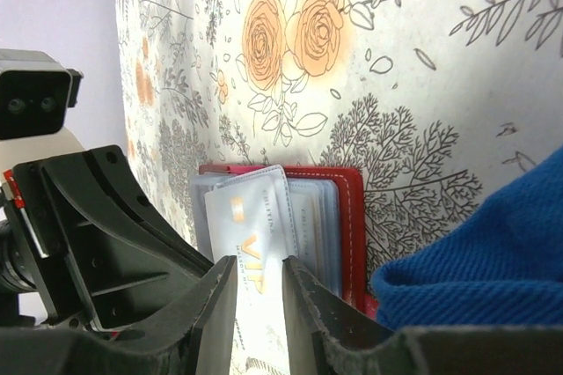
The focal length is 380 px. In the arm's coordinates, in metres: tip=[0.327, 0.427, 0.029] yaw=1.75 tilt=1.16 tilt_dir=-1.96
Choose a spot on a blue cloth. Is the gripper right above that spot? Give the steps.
Blue cloth: pixel (530, 266)
Going straight down, the gripper lands at: (311, 249)
Gap right in the image ≈ 0.088 m
Gap up in the image ≈ 0.037 m, after correcting for the viewing angle (in raw pixels, the point is below the landing spot)
Image right, in the arm's axes = (cos(yaw), sin(yaw)) = (cos(1.75), sin(1.75)) = (-0.178, 0.984)
Image up, in the arm's axes = (-sin(yaw), cos(yaw)) = (-0.984, -0.178)
Move = gap right · image right + gap up · image up = 0.088 · (-0.178, 0.984) + 0.037 · (-0.984, -0.178) = (-0.052, 0.080) m
Goal = tip + move = (0.327, 0.427) + (-0.052, 0.080) = (0.275, 0.507) m
Distance to move = √((-0.052)² + 0.080²) = 0.095 m
Lined up (within 0.02 m)? 0.095 ≥ 0.02, so no
